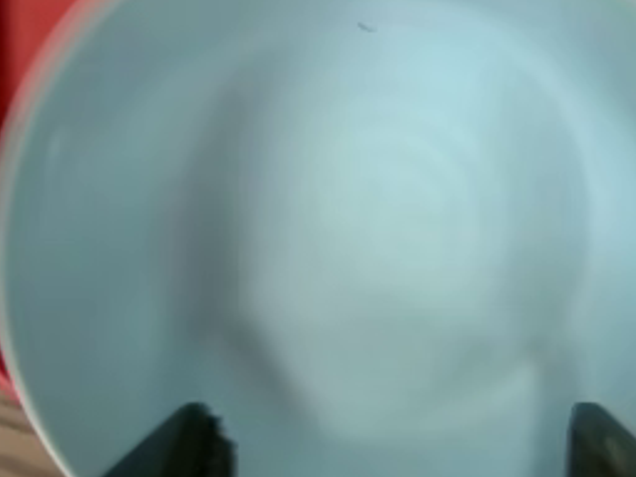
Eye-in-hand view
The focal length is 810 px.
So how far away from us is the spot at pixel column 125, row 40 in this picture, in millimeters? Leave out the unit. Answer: 130
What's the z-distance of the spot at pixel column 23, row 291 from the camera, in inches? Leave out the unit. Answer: 5.3
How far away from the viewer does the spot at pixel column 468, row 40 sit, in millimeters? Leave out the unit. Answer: 136
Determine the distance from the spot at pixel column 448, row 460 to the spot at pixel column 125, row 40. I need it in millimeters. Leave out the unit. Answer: 93
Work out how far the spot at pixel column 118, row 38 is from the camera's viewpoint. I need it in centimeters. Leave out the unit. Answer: 12.9
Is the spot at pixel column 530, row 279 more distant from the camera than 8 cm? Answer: yes
